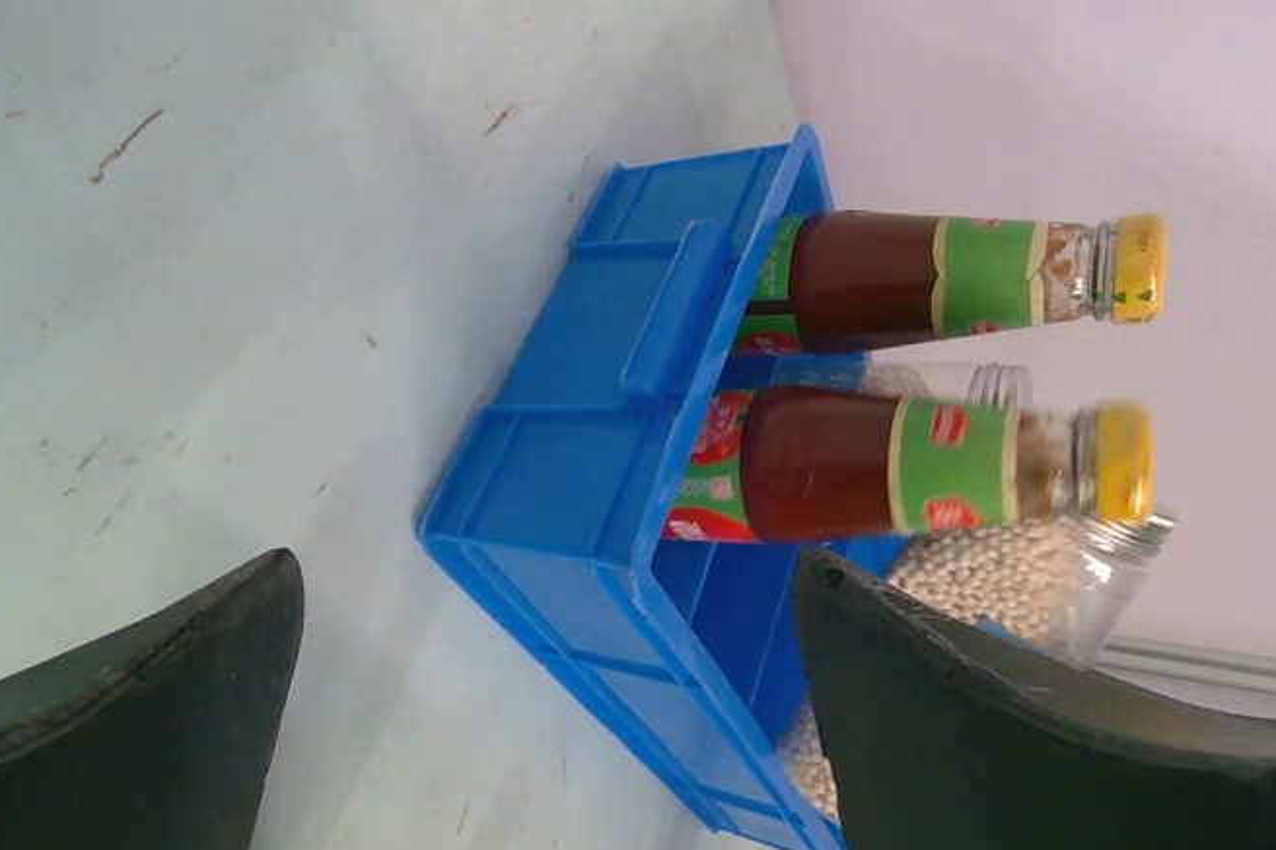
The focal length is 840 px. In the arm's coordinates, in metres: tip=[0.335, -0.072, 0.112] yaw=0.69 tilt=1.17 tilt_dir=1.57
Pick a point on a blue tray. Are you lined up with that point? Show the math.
Blue tray: pixel (650, 617)
Spot straight below the gripper: (200, 523)
Error right in the image ~ 0.081 m
Error up in the image ~ -0.031 m
Image right, in the arm's axes = (cos(yaw), sin(yaw)) = (cos(0.69), sin(0.69)) = (0.771, 0.637)
Image up, in the arm's axes = (-sin(yaw), cos(yaw)) = (-0.637, 0.771)
Move = error right * image right + error up * image up = 0.081 * (0.771, 0.637) + (-0.031) * (-0.637, 0.771) = (0.082, 0.028) m
Target = tip + move = (0.335, -0.072) + (0.082, 0.028) = (0.417, -0.044) m
Length of the move = sqrt(0.082**2 + 0.028**2) = 0.087 m
Lined up (within 0.02 m)? 0.087 >= 0.02, so no
